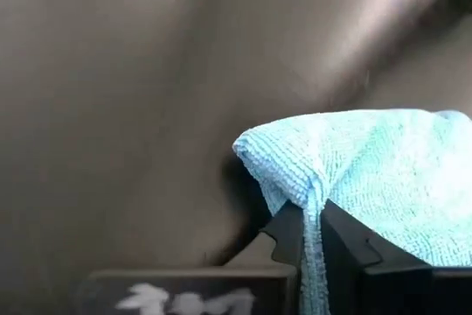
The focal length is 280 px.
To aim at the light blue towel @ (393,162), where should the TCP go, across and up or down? Right: 1.8 in, up: 0.2 in.
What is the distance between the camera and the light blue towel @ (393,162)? About 5.4 in.
